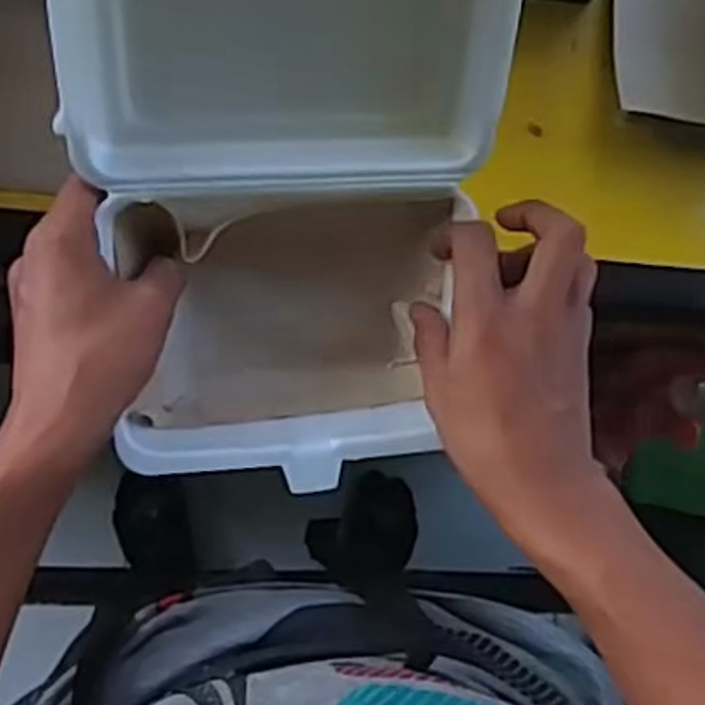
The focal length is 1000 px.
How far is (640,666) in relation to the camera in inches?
15.78

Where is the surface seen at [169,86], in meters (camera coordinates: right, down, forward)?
(-0.081, -0.117, 0.449)

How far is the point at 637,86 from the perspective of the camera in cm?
51.9

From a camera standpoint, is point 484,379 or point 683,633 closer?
point 683,633

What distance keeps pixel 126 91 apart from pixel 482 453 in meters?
0.223

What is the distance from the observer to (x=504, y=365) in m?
0.437

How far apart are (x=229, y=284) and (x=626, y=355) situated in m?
0.324

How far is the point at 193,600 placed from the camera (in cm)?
48.1

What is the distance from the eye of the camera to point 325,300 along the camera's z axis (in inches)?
20.03

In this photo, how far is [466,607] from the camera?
518mm

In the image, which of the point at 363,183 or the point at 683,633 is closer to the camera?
the point at 683,633

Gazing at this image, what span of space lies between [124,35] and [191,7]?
0.031 m

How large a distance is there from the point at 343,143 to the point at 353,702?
25.7 centimetres

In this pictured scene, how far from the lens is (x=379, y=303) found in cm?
51.6

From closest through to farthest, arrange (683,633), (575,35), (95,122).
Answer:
1. (683,633)
2. (95,122)
3. (575,35)

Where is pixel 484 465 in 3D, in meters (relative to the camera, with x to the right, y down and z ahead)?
(0.059, 0.050, 0.440)

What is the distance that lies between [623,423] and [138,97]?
16.41 inches

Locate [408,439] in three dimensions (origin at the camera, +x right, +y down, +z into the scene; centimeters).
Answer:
(2.8, 4.3, 49.2)

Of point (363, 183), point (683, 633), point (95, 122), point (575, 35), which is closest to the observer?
point (683, 633)

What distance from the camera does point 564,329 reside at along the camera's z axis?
0.456 meters

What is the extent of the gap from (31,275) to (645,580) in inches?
11.43

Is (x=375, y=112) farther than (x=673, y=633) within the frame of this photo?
Yes

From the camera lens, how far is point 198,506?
127.8 centimetres
